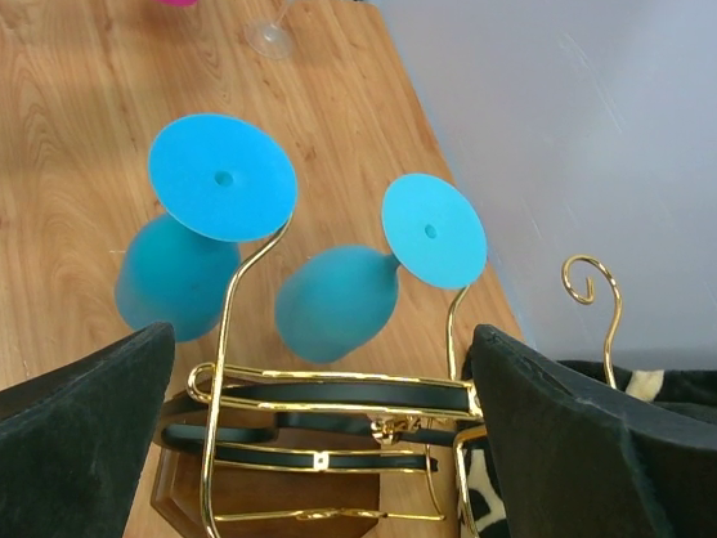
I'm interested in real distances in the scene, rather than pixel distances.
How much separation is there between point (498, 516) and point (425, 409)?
0.281 metres

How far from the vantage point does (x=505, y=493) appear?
0.122 metres

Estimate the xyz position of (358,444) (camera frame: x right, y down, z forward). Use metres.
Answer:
(0.000, 0.166, 0.473)

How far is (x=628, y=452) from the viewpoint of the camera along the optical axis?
0.071m

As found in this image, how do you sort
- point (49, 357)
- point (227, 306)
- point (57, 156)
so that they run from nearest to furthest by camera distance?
point (227, 306) → point (49, 357) → point (57, 156)

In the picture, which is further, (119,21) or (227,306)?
(119,21)

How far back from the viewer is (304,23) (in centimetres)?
73.2

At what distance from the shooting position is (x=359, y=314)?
35.5 cm

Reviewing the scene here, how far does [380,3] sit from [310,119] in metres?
0.320

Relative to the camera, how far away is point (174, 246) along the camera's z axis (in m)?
0.294

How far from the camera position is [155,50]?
57.6 centimetres

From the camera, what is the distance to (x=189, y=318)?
1.088 feet

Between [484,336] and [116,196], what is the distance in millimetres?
450

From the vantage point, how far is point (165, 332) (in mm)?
142

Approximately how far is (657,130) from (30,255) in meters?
0.641

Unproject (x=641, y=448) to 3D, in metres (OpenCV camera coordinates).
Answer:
(0.038, 0.024, 0.068)

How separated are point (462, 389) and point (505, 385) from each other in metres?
0.121

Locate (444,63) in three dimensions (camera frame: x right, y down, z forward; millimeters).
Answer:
(130, -310, 759)

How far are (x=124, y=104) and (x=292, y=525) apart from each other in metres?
0.457

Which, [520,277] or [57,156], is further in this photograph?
[520,277]

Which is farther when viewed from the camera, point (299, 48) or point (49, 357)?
point (299, 48)

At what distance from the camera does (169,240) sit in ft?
0.967

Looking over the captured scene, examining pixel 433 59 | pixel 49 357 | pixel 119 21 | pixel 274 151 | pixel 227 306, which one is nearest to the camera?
pixel 227 306
